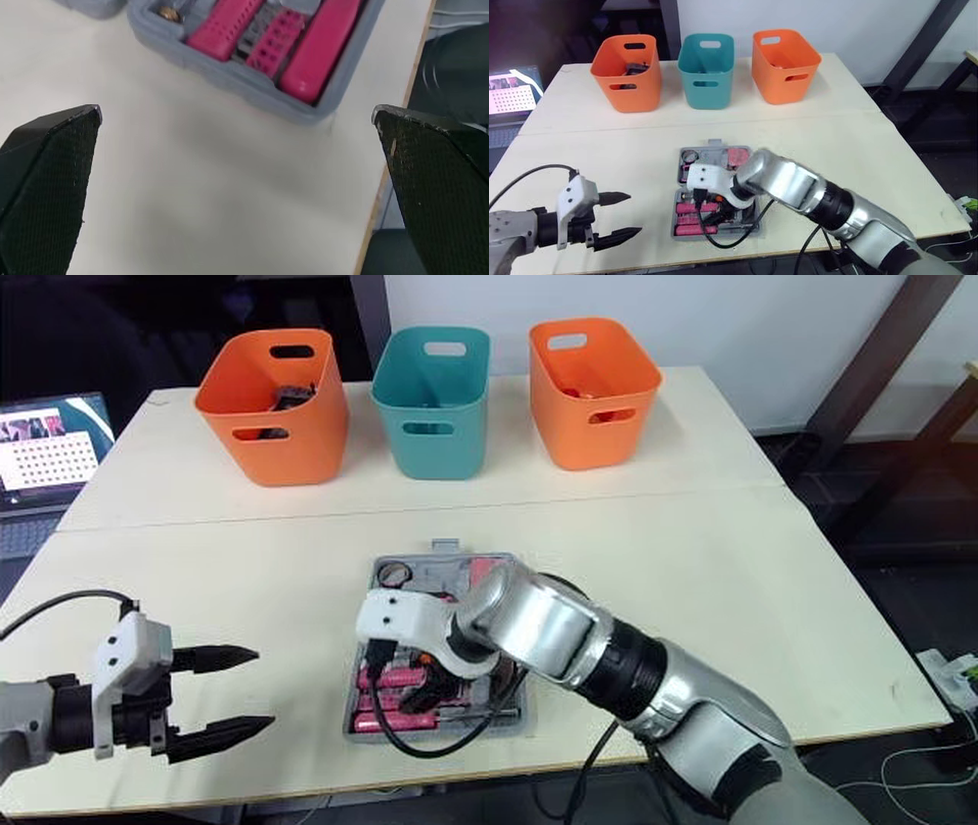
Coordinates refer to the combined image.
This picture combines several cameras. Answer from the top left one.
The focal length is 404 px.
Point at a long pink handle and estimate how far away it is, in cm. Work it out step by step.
Pixel: (325, 37)
Edge pixels: (310, 25), (344, 44)
Size in the image = sqrt((344 - 310)^2 + (44 - 25)^2) = 39 px
Real size: about 2.1 cm
Distance = focal length * real size / size in the image = 404 * 2.1 / 39 = 21.8 cm
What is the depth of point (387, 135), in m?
0.096
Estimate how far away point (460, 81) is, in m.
0.410
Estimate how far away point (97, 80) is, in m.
0.211
